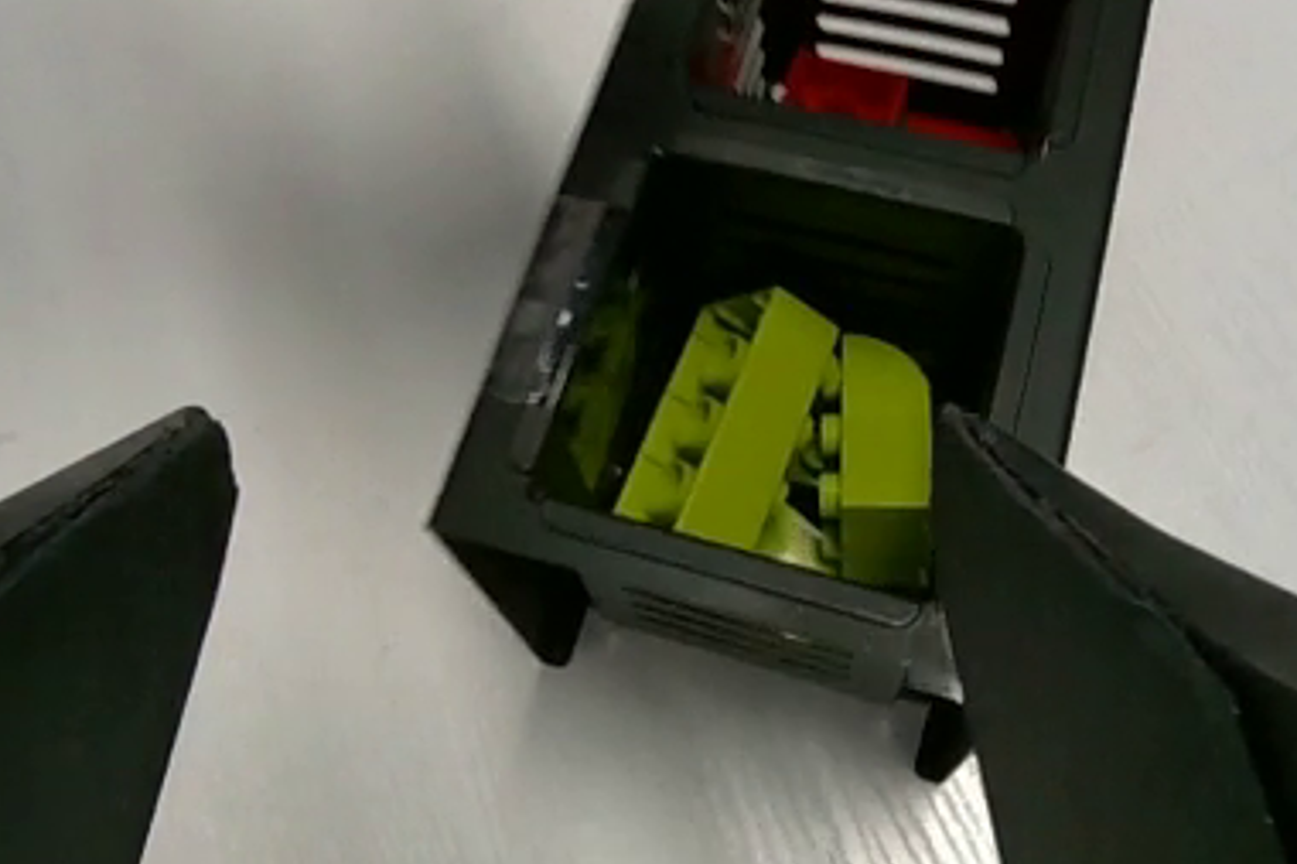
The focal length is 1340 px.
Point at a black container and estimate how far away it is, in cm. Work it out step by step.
Position in the image: (943, 244)
Endpoints: (571, 167), (1088, 334)
Apparent span = √((1088 − 571)² + (334 − 167)²) = 543 px
Actual span ≈ 10.5 cm
Depth = focal length × actual span / apparent span = 1340 × 10.5 / 543 = 25.9 cm
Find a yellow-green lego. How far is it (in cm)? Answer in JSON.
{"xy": [721, 438], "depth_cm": 28.3}
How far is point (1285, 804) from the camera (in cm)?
7.2
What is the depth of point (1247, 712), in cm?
7.6
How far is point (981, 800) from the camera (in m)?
0.332
